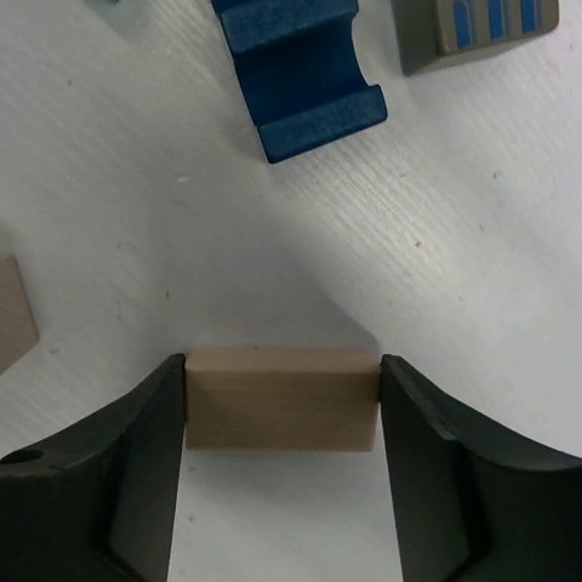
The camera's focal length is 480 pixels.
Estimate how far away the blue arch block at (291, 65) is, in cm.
11.5
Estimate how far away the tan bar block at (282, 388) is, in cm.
14.8
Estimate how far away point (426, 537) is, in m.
0.093
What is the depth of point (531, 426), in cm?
16.7
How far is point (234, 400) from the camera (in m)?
0.140
